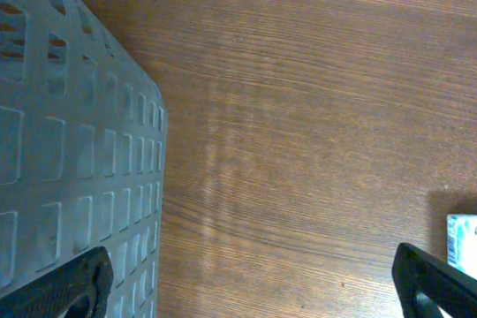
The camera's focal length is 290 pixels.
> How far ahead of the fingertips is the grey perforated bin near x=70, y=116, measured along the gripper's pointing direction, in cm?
5.7 centimetres
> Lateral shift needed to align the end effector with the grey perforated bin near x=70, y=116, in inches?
Left by 3.4 inches
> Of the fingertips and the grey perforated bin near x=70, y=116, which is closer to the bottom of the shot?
The fingertips
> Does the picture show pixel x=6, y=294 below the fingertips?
Yes
